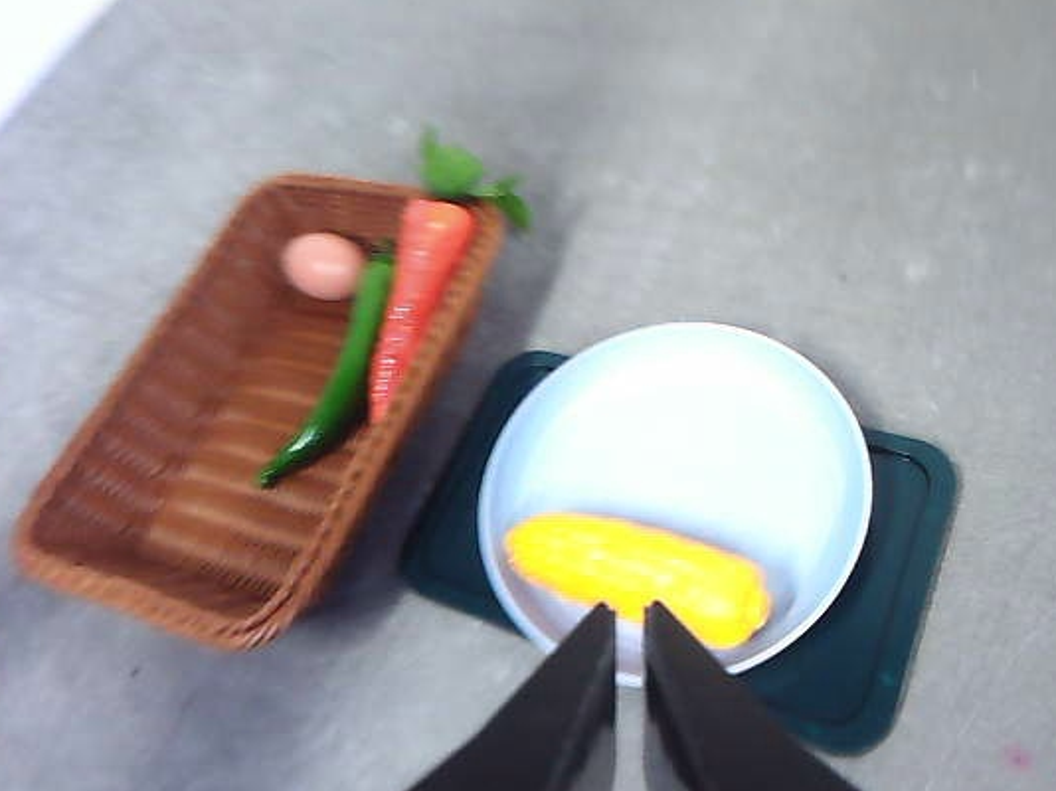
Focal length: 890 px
Going straight to the pinkish egg at (321, 263) from the corn, does the wrist move toward the image's right or left side?
left
Would pulling the corn toward the pinkish egg at (321, 263) mean dragging it to the left in the image?
yes
